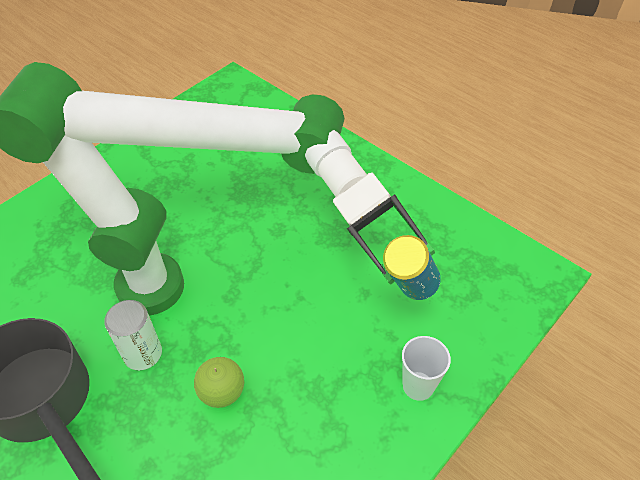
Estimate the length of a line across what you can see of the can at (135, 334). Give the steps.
Real span ≈ 6.1 cm
Edge pixels: (115, 344), (152, 326)
Span in pixels = sqrt((152 - 115)^2 + (344 - 326)^2) = 41 px
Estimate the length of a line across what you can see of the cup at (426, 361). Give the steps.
Real span ≈ 10.1 cm
Edge pixels: (426, 336), (426, 398)
Span in pixels = 398 - 336 = 62 px
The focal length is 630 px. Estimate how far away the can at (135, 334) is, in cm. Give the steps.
Distance from the camera = focal length * real span / span in pixels = 630 * 6.1 / 41 = 93.7 cm
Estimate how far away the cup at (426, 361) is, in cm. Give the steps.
Distance from the camera = focal length * real span / span in pixels = 630 * 10.1 / 62 = 102.6 cm
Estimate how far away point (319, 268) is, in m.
1.18
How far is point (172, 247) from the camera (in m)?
1.21
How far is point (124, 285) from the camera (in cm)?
111.4
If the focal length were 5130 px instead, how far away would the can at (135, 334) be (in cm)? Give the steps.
Distance from the camera = focal length * real span / span in pixels = 5130 * 6.1 / 41 = 763.2 cm
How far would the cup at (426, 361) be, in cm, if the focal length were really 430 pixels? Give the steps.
Distance from the camera = focal length * real span / span in pixels = 430 * 10.1 / 62 = 70.0 cm
